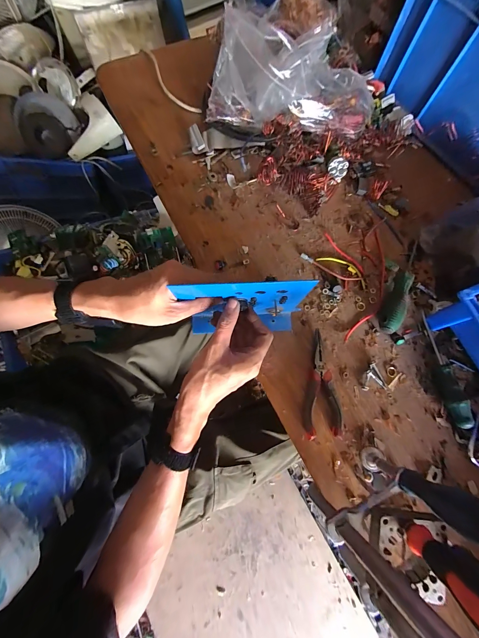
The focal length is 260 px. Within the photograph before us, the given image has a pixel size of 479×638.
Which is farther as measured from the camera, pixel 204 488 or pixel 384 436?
pixel 204 488

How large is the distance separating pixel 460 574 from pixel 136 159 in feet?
4.260

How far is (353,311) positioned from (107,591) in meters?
0.470

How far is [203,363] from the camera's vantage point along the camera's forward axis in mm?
299

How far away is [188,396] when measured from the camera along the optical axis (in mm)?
298

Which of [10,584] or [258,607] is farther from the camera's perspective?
[258,607]

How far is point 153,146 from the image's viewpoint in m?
0.513

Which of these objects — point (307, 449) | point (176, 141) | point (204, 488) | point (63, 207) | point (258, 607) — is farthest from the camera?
point (63, 207)

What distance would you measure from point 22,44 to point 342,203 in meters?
1.205

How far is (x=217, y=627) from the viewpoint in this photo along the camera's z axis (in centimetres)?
81.9

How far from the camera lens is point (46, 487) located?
0.943 feet

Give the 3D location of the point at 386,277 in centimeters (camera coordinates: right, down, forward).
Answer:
(25.1, -7.1, 44.1)

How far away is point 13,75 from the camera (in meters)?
0.873

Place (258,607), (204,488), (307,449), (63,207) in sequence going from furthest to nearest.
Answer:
(63,207)
(258,607)
(204,488)
(307,449)

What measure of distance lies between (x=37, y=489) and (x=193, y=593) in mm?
928

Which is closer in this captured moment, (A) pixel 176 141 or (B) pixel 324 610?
(A) pixel 176 141

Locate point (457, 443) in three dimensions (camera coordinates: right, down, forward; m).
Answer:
(0.311, 0.178, 0.368)

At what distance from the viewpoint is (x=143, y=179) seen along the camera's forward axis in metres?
1.100

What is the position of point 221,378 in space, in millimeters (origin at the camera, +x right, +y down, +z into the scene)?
(-21, 68, 295)

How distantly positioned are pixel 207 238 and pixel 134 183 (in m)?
0.870

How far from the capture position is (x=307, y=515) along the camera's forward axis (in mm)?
935

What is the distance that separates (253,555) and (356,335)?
36.05 inches

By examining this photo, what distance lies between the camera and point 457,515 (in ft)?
0.674
